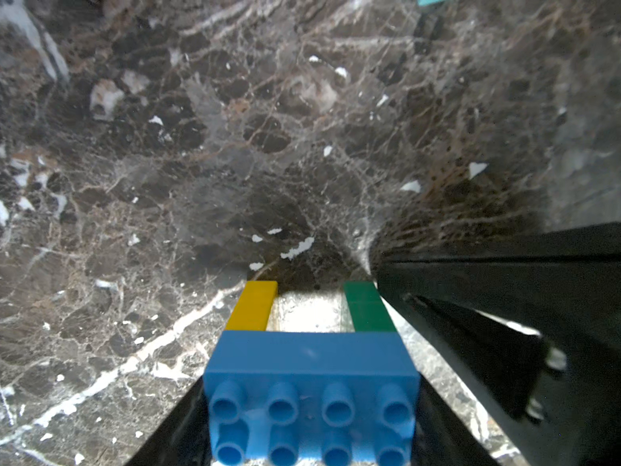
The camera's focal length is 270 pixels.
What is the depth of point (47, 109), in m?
0.116
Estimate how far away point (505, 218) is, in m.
0.123
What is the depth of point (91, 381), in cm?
15.1
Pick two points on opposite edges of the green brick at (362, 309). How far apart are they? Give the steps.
True size ~ 1.5 cm
Edge pixels: (349, 313), (382, 303)
Size in pixels = sqrt((382 - 349)**2 + (313 - 303)**2) = 34 px
